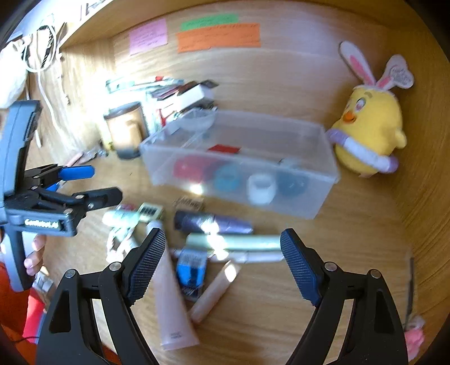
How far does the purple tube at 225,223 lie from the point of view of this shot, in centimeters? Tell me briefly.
That's 18.5 centimetres.
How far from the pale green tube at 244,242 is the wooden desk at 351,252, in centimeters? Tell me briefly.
Looks like 13.6 centimetres.
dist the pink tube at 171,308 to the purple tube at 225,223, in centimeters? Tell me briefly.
roughly 10.5 centimetres
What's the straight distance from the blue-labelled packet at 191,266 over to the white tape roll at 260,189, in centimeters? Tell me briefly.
Just about 11.5 centimetres.
